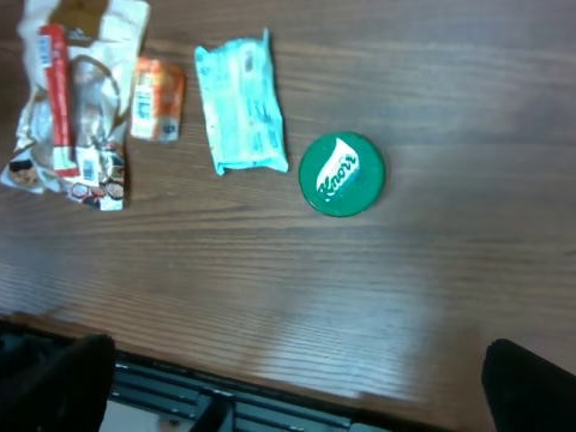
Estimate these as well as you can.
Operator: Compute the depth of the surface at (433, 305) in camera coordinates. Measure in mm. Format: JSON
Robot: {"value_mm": 367}
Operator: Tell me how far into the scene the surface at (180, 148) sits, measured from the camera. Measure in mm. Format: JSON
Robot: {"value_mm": 421}
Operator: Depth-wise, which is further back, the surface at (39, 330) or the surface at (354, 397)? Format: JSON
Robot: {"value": "surface at (39, 330)"}
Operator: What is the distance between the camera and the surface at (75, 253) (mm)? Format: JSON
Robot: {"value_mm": 493}
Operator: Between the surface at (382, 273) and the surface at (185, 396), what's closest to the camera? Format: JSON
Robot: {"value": "surface at (382, 273)"}
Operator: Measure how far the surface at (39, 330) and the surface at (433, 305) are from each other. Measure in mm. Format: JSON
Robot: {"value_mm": 506}
